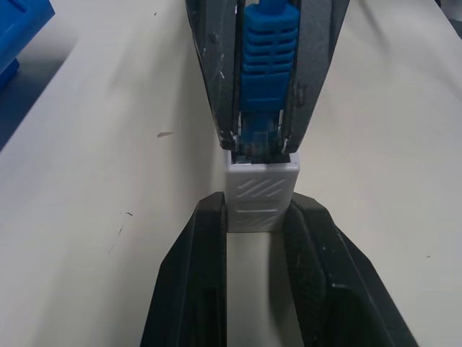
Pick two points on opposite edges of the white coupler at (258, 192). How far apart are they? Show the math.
True span ~ 1.9 cm
Opposite edges: (224, 191), (292, 193)
Span in the image = sqrt((292 - 224)**2 + (193 - 191)**2) = 68 px
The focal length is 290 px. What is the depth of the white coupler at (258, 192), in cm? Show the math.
Depth = focal length * true span / span in the image = 290 * 1.9 / 68 = 8.1 cm
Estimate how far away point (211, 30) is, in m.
0.061
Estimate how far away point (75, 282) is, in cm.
8.9
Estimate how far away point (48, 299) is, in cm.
8.6
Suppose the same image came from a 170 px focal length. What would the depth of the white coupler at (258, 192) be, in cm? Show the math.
Depth = focal length * true span / span in the image = 170 * 1.9 / 68 = 4.8 cm
